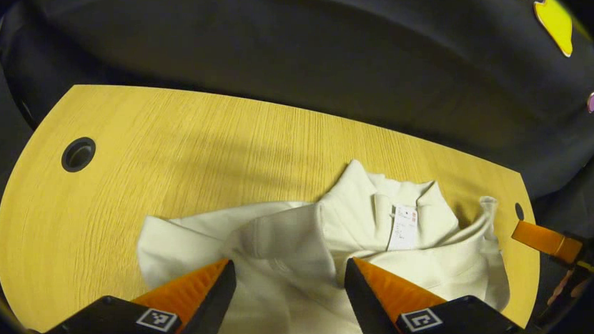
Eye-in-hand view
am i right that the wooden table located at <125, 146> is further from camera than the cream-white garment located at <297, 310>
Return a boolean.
True
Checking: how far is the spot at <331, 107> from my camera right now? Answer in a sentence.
In this image, the depth of the spot at <331, 107> is roughly 27.1 cm.
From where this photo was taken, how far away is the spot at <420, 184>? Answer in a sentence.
Relative to the camera, the spot at <420, 184> sits at a depth of 23.8 cm.
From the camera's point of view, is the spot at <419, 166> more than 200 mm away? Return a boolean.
True
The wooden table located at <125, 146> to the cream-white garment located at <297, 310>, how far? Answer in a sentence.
The real-world distance between the wooden table located at <125, 146> and the cream-white garment located at <297, 310> is approximately 23.0 cm.
